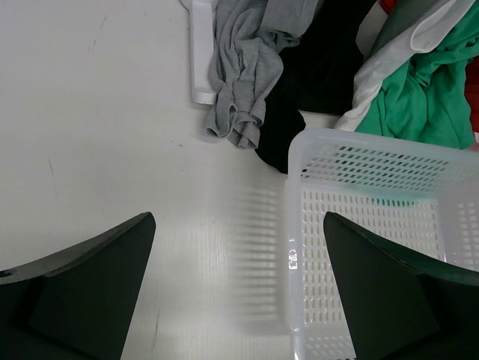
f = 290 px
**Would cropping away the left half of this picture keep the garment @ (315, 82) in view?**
Yes

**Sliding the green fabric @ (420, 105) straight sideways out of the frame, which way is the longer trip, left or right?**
Left

